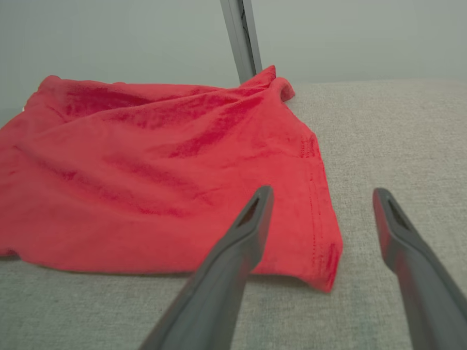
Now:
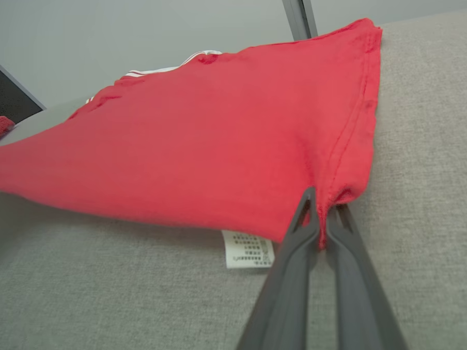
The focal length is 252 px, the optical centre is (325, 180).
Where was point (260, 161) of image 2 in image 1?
[173, 231]
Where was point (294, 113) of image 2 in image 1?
[220, 176]
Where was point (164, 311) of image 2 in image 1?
out of view
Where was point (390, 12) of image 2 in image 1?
[334, 67]
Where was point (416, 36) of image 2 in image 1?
[349, 103]
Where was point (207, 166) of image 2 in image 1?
[110, 235]
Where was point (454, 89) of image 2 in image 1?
[376, 164]
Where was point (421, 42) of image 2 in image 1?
[353, 110]
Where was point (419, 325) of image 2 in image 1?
out of view
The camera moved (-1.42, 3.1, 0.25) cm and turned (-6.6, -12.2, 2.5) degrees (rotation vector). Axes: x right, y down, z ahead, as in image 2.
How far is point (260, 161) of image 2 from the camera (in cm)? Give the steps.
Same point in image 1: (173, 231)
Lens distortion: small
Without the rotation = (173, 231) rotated by (6.6, 12.2, -2.5) degrees = (242, 203)
Disparity in y = 203 - 161 = 42 px
Pixels from centre = 203 - 180 = 23 px
Depth = (focal length × move down - pixels from centre × move ahead) / disparity = (252 × 3.1 - 23 × 0.25) / 42 = (781.2 - 5.75) / 42 = 775.45 / 42 = 18.5 cm
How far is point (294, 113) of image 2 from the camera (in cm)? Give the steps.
Same point in image 1: (220, 176)
Lens distortion: small
Without the rotation = (220, 176) rotated by (6.6, 12.2, -2.5) degrees = (277, 151)
Disparity in y = 151 - 113 = 38 px
Pixels from centre = 151 - 180 = -29 px
Depth = (focal length × move down - pixels from centre × move ahead) / disparity = (252 × 3.1 - (-29) × 0.25) / 38 = (781.2 - (-7.25)) / 38 = 788.45 / 38 = 20.7 cm
